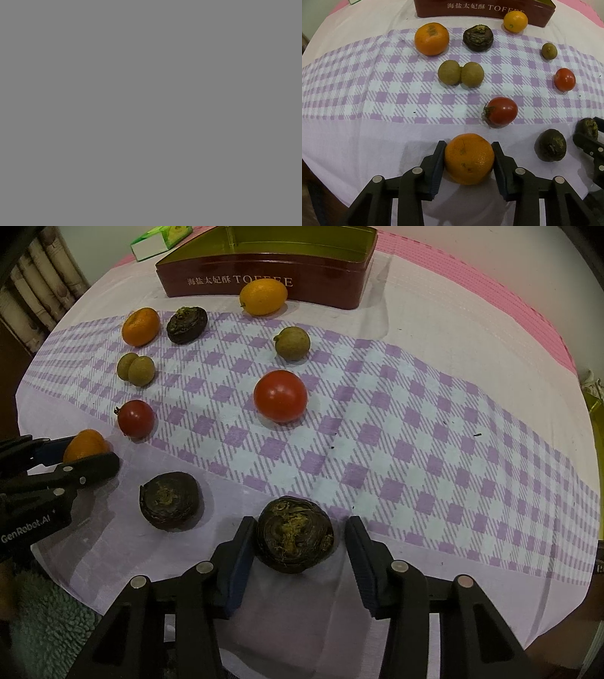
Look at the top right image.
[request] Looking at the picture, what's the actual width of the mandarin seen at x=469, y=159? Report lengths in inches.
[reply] About 1.4 inches.
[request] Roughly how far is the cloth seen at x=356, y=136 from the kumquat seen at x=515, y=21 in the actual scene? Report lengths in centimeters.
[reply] About 24.9 centimeters.
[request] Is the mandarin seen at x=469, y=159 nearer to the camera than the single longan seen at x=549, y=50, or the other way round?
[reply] The mandarin.
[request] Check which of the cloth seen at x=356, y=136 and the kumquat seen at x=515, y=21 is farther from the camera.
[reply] The kumquat.
